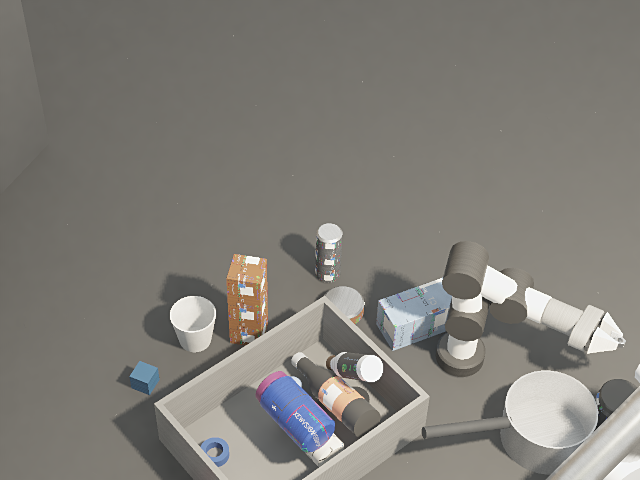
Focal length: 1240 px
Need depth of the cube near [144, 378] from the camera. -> Approx. 2.38 metres.
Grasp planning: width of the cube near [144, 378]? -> Approx. 0.05 metres.
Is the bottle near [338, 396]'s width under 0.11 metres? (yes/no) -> Yes.
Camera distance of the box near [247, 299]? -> Approx. 2.37 metres.
